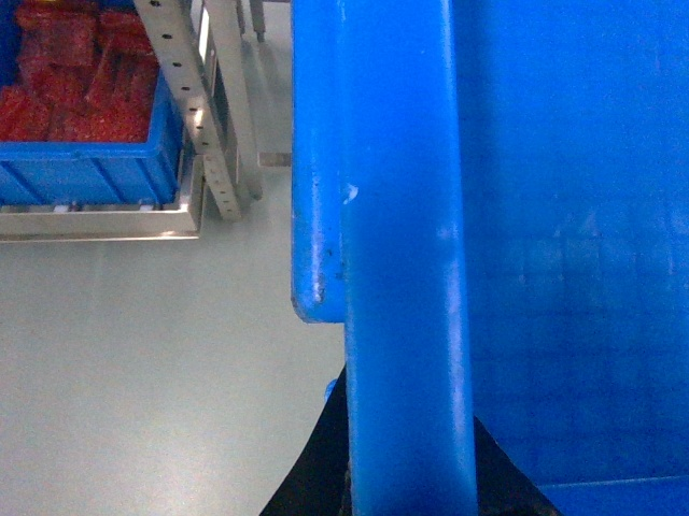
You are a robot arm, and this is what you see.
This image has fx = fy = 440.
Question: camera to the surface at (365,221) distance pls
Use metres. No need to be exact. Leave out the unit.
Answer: 0.06

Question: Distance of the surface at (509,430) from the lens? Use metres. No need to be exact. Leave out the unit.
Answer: 0.22

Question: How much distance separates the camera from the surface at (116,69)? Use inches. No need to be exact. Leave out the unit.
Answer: 32

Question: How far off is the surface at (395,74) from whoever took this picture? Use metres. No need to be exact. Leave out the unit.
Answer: 0.06

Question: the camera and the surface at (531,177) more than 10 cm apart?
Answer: Yes

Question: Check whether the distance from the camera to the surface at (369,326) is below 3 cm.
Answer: No

